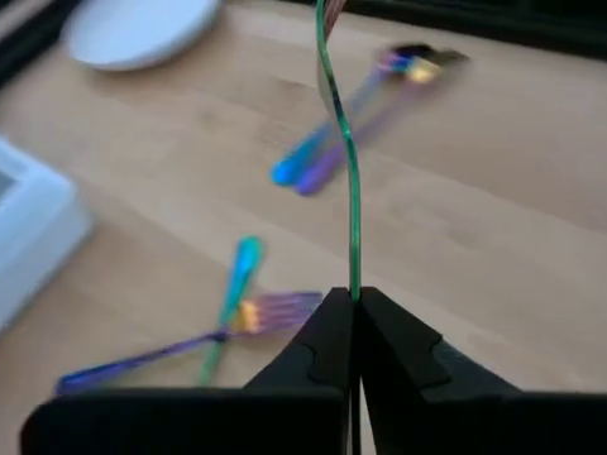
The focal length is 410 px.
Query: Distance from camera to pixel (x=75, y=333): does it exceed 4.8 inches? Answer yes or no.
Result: Yes.
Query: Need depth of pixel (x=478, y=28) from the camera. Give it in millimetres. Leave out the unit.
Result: 371
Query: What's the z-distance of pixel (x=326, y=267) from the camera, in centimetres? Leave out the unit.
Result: 28.6
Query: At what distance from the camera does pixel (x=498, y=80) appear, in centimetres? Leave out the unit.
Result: 34.0
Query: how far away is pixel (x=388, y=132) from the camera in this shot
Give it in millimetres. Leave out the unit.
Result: 338
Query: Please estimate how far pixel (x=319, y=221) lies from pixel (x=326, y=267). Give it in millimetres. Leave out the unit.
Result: 39
